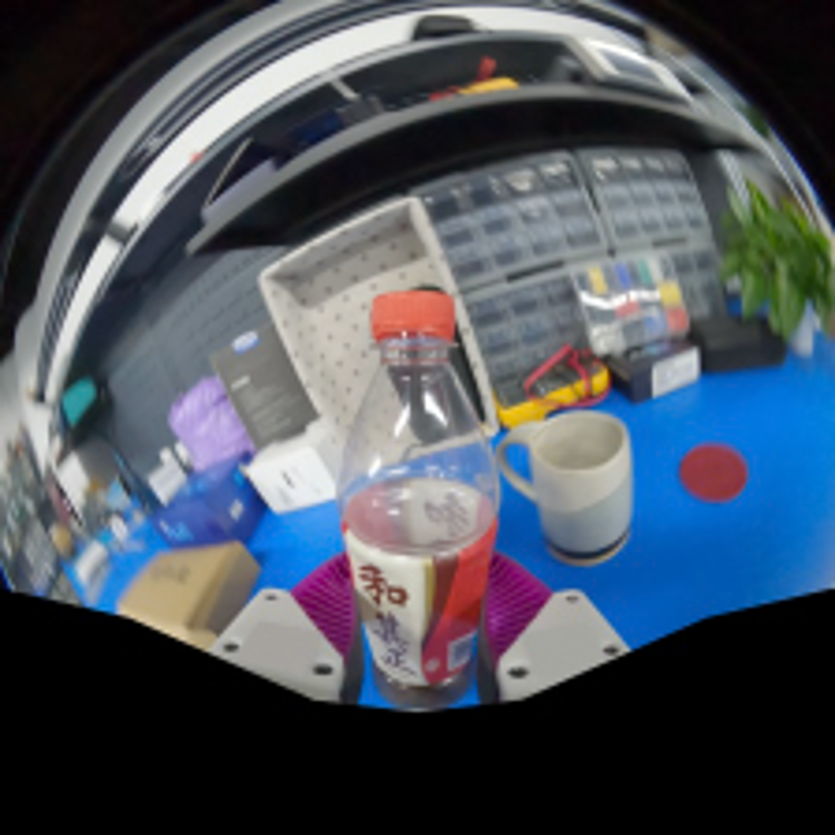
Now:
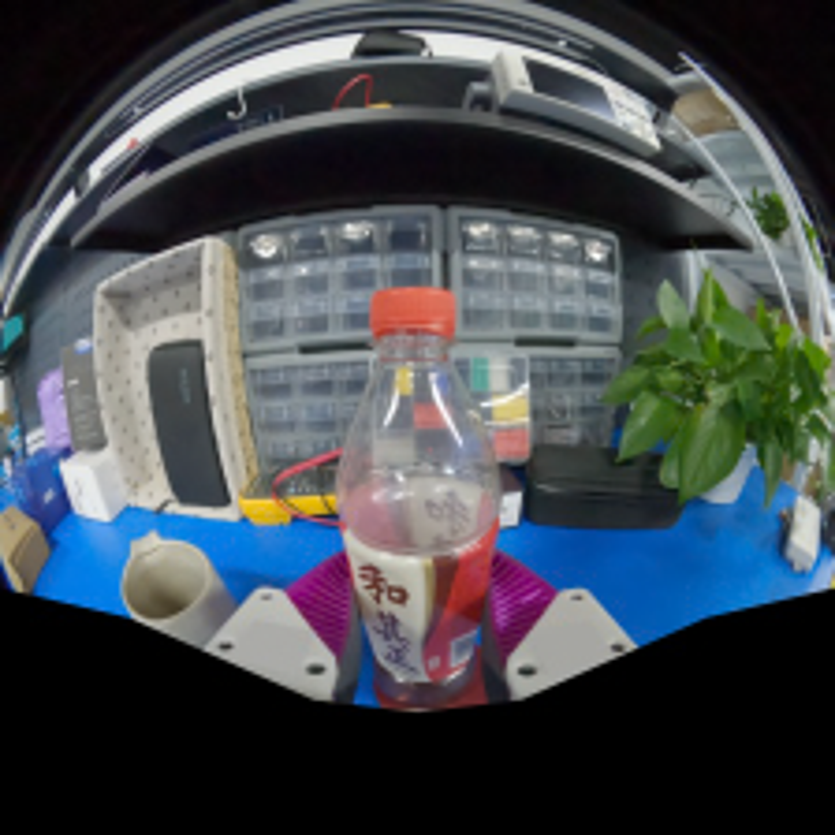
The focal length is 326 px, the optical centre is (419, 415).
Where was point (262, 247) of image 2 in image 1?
[441, 202]
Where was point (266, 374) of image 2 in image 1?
[482, 306]
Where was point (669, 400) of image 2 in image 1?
[758, 274]
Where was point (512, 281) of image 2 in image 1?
[635, 200]
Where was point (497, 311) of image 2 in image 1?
[635, 224]
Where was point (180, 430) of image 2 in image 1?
hidden
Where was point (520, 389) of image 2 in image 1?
[669, 280]
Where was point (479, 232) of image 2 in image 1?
[603, 167]
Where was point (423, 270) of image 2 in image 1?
[579, 202]
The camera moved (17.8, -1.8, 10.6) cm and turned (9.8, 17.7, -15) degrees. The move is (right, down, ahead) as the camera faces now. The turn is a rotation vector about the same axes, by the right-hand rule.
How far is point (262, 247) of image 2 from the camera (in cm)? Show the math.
Same point in image 1: (441, 202)
Lens distortion: too large to triangulate
Depth ≈ 35.1 cm
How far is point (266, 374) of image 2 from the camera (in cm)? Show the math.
Same point in image 1: (482, 306)
Lens distortion: too large to triangulate
Depth ≈ 40.2 cm
